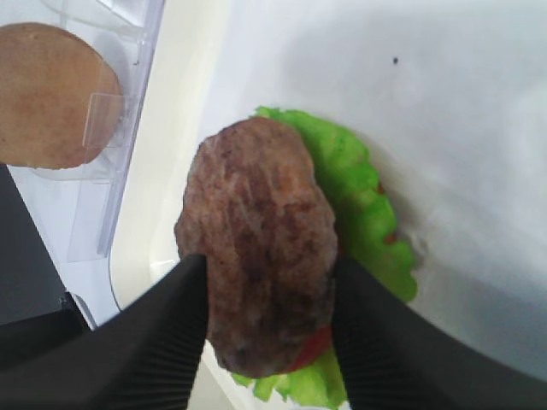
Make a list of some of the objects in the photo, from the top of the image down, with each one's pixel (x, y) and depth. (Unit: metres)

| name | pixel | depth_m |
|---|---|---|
| round brown patty | [49, 76] | 0.260 |
| white cutting board | [448, 98] | 0.135 |
| clear plastic container | [111, 165] | 0.310 |
| green lettuce | [365, 216] | 0.135 |

